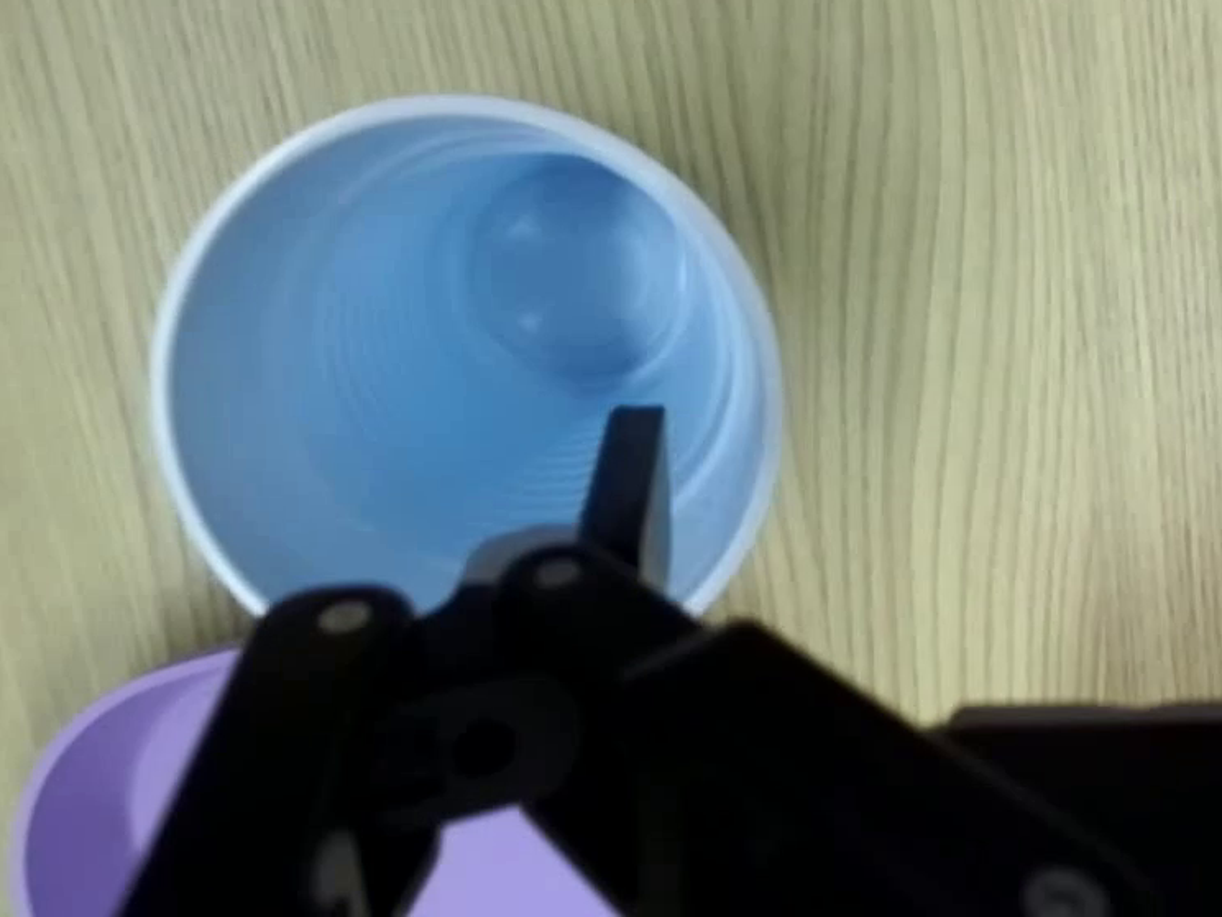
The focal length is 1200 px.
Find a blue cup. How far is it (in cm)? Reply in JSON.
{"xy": [460, 278], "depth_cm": 28.4}
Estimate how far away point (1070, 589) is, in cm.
31.3
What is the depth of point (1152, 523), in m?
0.309
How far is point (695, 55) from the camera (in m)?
0.283
